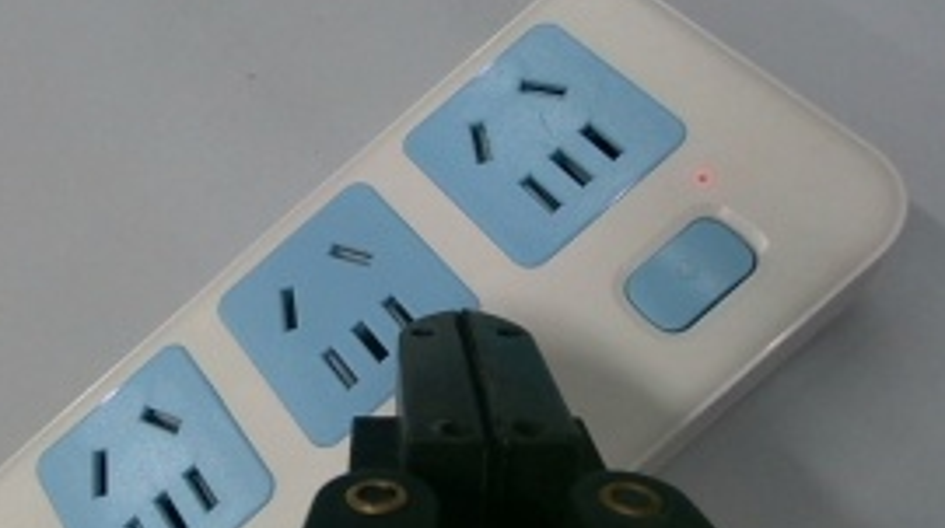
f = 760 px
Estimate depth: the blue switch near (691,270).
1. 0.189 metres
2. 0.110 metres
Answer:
2.
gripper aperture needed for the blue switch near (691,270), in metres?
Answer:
0.011 metres
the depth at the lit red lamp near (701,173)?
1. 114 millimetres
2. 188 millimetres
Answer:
1.
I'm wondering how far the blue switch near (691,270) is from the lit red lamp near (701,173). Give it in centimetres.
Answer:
1.6 centimetres
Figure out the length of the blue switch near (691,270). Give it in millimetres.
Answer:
18 millimetres
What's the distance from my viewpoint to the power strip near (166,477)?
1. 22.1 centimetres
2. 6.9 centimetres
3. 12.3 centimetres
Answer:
3.
